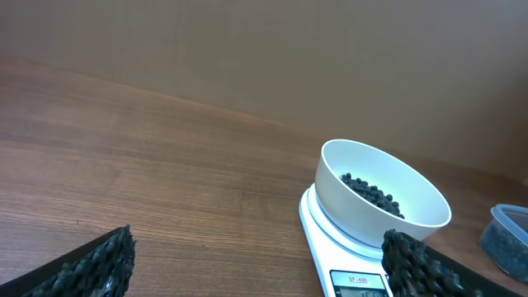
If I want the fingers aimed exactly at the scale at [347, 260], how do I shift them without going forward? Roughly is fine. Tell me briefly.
I'd say 95 mm to the right and 176 mm down.

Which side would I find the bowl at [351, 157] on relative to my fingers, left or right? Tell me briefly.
Going by the photo, right.

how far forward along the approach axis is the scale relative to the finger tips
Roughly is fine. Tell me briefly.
The scale is 147 mm ahead.

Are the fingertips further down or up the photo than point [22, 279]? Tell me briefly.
The fingertips are further up in the photo.

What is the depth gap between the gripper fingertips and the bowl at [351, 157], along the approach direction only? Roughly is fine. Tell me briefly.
Approximately 290 mm.

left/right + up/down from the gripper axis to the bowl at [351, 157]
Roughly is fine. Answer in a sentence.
It's 131 mm to the right and 118 mm down in the gripper's frame.

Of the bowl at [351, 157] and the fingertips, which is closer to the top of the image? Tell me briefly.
The bowl at [351, 157] is closer to the top edge than the fingertips.

